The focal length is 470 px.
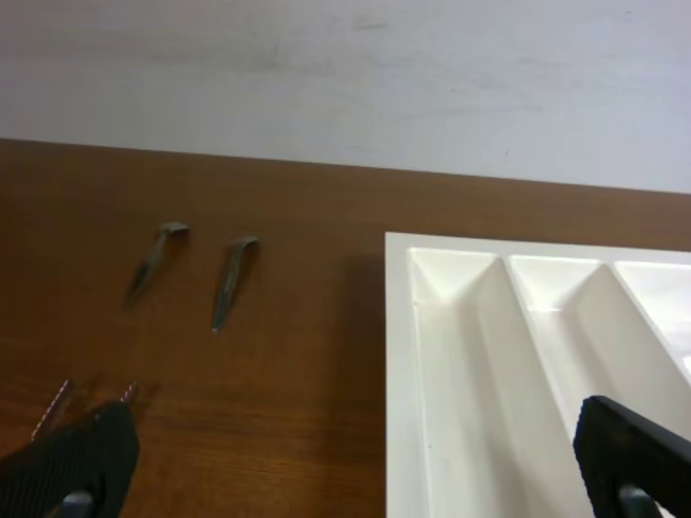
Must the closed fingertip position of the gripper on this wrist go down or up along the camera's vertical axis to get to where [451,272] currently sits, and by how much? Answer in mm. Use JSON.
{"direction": "up", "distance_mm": 24}

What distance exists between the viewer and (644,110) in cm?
54.2

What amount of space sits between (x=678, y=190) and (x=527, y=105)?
0.778 feet

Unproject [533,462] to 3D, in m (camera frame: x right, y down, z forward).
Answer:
(0.104, 0.112, 0.253)

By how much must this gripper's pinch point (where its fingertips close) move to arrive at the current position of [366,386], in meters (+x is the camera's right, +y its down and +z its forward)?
(0.012, 0.050, 0.214)

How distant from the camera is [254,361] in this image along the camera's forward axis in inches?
12.80

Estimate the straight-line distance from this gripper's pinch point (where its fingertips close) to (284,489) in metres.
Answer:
0.18

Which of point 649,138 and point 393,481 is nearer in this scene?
point 393,481

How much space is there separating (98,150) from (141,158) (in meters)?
0.07

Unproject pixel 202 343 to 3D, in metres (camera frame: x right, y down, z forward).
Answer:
(-0.103, 0.060, 0.338)

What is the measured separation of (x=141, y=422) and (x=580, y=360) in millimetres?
298

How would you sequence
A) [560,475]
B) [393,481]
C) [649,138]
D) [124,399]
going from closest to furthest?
[393,481], [560,475], [124,399], [649,138]

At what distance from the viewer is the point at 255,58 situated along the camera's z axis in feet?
1.84

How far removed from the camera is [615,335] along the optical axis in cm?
31.9

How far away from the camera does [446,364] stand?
323 mm

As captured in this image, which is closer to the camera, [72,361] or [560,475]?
[560,475]

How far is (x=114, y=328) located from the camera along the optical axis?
0.35 metres

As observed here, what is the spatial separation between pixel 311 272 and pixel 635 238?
0.35m

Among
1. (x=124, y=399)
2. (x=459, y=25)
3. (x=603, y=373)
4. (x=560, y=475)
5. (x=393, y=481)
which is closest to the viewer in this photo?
(x=393, y=481)

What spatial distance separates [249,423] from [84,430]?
0.21 m

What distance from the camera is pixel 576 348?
343mm

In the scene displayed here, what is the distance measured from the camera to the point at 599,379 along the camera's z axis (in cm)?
31.7

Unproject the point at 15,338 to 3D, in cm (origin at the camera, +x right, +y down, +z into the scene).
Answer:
(-23.4, 5.7, 33.6)

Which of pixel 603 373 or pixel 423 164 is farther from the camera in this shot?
pixel 423 164

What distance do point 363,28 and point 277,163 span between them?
0.20 meters

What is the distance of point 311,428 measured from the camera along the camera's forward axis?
0.28m

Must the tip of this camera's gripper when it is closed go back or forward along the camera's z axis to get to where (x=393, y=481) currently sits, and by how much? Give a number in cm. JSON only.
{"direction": "forward", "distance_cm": 11.0}
